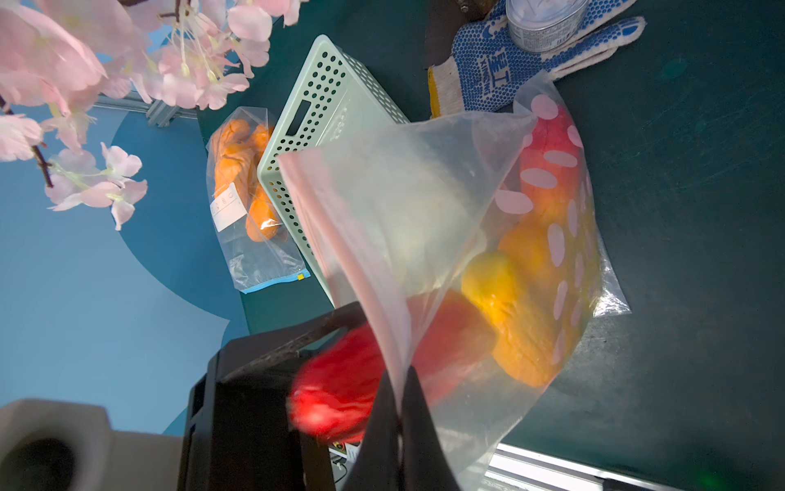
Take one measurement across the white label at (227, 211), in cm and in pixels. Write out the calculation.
Real span ≈ 5.5 cm
Edges: (220, 194), (232, 222)
Span in the image = √((232 − 220)² + (222 − 194)²) = 30 px
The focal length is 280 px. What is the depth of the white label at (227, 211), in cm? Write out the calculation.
Depth = focal length × real span ÷ span in the image = 280 × 5.5 ÷ 30 = 51.3 cm
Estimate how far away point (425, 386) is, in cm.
11.0
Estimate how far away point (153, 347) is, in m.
0.642
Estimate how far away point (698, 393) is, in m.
0.276
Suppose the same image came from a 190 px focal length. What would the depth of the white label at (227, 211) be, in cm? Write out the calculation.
Depth = focal length × real span ÷ span in the image = 190 × 5.5 ÷ 30 = 34.8 cm
